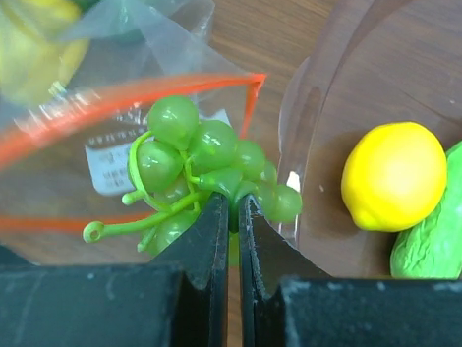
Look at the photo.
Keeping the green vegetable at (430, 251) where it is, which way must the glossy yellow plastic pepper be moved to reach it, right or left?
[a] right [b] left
a
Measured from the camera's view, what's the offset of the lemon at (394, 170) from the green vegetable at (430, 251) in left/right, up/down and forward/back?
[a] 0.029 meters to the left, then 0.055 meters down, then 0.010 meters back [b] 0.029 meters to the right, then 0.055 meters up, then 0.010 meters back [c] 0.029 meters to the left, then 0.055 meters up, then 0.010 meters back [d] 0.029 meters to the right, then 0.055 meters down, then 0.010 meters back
c
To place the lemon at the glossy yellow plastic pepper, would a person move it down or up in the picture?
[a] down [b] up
b
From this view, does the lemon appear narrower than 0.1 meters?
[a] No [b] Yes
b
